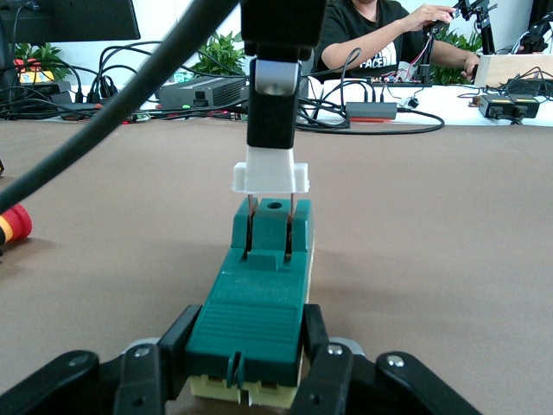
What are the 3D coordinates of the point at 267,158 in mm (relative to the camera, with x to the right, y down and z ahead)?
(-6, -27, 173)

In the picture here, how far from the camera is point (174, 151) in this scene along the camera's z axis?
460mm

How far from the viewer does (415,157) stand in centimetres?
41.7

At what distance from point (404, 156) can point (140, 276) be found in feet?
1.121

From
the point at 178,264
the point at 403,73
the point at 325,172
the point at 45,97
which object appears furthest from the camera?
the point at 403,73

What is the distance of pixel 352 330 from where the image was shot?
170 millimetres

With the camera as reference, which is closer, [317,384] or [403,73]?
[317,384]

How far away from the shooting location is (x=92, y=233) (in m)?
0.264

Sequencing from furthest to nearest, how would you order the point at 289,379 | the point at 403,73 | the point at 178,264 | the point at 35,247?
the point at 403,73, the point at 35,247, the point at 178,264, the point at 289,379

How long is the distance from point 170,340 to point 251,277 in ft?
0.155

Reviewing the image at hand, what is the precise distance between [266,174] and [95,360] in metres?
0.109

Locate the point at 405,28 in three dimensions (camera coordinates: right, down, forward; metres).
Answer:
(0.423, -0.612, 1.108)

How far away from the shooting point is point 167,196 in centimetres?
32.6

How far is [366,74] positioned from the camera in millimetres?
1276

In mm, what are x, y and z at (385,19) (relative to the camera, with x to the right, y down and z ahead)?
(415, -745, 1288)

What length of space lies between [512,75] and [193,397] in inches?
49.47

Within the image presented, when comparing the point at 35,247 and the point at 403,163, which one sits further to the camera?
the point at 403,163

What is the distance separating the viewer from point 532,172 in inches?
14.41

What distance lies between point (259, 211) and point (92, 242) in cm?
14.7

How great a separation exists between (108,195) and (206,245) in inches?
5.86

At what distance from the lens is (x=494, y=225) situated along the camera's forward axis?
26.4 centimetres

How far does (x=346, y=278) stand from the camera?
0.680ft
